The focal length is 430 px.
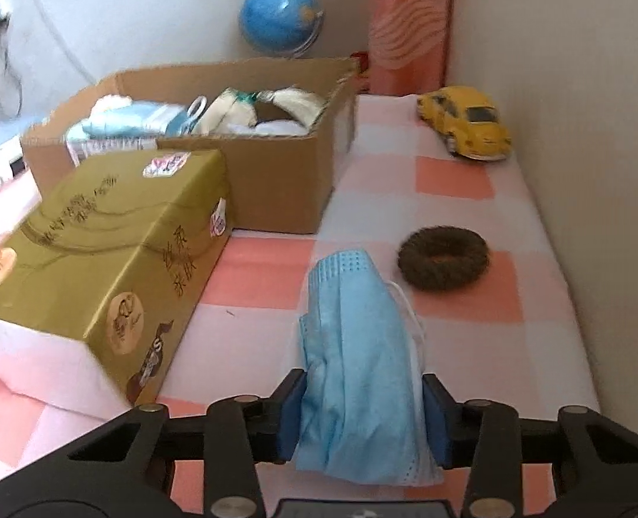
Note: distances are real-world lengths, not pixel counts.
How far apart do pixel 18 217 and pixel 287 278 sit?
0.266 meters

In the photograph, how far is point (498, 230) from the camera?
0.248 metres

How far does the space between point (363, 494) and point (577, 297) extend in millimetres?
150

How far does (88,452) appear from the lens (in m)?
0.072

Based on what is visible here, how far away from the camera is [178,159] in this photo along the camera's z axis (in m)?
0.212

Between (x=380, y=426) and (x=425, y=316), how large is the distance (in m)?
0.093

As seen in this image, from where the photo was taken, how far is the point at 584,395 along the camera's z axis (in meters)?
0.158

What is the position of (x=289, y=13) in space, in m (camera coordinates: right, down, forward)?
(-0.082, -0.581, 0.921)

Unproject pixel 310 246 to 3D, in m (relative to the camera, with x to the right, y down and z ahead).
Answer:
(-0.005, -0.007, 0.247)

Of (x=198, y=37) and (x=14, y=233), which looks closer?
(x=14, y=233)

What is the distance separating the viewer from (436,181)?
11.61 inches

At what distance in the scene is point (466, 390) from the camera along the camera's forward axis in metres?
0.166

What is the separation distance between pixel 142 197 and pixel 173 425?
0.420 feet

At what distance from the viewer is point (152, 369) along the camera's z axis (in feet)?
0.552

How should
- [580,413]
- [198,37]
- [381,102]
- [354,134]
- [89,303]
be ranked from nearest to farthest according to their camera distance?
[580,413], [89,303], [354,134], [381,102], [198,37]

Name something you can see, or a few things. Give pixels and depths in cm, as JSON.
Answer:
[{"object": "cardboard box", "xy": [239, 160], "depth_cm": 22.6}]

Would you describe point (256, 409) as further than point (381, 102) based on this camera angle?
No

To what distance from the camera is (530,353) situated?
0.583 feet
